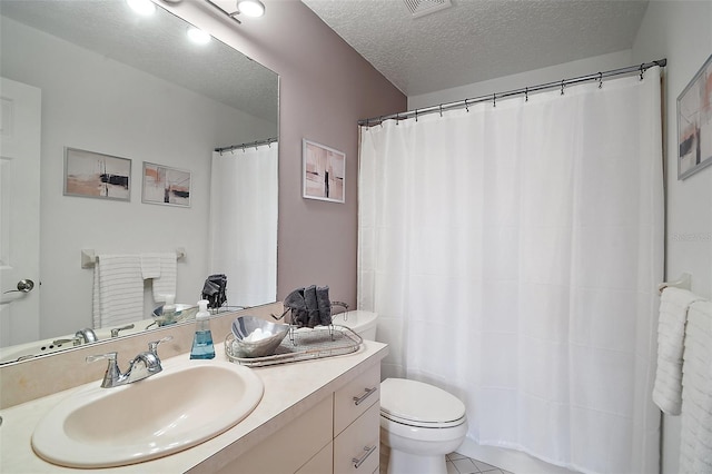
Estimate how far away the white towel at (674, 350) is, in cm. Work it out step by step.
Endpoints: (682, 288), (662, 411)
True span ≈ 37.3 cm
Apparent span = sqrt((682 - 662)^2 + (411 - 288)^2) = 125 px
Focal length ≈ 330 px
Distance from the camera = focal length * true span / apparent span = 330 * 37.3 / 125 = 98.5 cm
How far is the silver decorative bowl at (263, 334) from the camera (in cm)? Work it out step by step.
Endpoints: (231, 331), (288, 331)
True span ≈ 20.3 cm
Apparent span = 288 - 231 = 57 px
Distance from the camera = focal length * true span / apparent span = 330 * 20.3 / 57 = 117.5 cm
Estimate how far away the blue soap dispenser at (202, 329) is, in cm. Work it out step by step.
Endpoints: (202, 299), (202, 359)
True span ≈ 20.8 cm
Apparent span = 359 - 299 = 60 px
Distance from the camera = focal length * true span / apparent span = 330 * 20.8 / 60 = 114.4 cm
